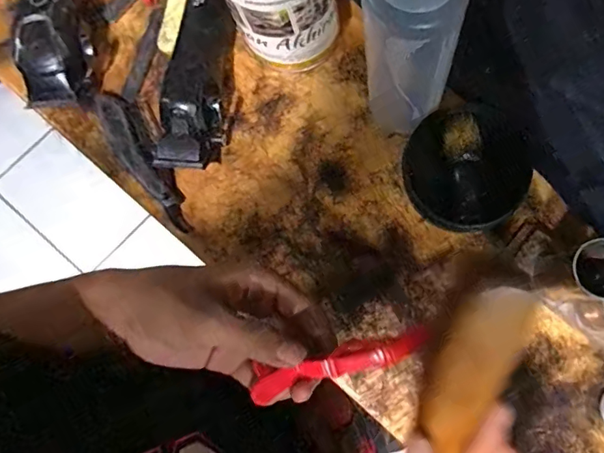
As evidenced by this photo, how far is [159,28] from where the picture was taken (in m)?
0.449

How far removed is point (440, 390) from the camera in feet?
0.760

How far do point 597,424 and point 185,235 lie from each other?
1.198 feet

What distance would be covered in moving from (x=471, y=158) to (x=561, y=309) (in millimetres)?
139

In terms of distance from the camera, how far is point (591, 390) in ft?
1.098

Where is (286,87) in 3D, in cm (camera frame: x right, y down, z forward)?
(-1.1, -12.5, 42.8)

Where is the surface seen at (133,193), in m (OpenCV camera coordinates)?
(-0.139, -0.029, 0.436)

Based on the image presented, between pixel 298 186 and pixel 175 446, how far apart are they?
213 millimetres

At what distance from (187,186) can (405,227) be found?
18.9 centimetres

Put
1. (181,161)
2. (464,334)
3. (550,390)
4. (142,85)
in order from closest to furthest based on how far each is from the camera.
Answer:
(464,334), (550,390), (181,161), (142,85)

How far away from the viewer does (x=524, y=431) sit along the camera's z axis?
33.4 cm

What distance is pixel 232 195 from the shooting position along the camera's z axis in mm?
418

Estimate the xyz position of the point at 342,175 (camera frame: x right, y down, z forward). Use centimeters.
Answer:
(3.7, -4.4, 40.3)

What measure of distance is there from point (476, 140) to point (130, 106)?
0.299 m

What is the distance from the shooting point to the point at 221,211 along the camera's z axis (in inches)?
16.41

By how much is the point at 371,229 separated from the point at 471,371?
0.187 m

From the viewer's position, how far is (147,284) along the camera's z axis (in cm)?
30.5

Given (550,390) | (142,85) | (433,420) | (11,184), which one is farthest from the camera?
(11,184)

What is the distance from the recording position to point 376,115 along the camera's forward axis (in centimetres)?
40.7

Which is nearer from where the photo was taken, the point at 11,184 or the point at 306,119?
the point at 306,119

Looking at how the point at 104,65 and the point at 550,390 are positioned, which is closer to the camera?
the point at 550,390

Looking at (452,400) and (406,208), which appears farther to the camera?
(406,208)

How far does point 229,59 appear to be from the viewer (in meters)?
0.436
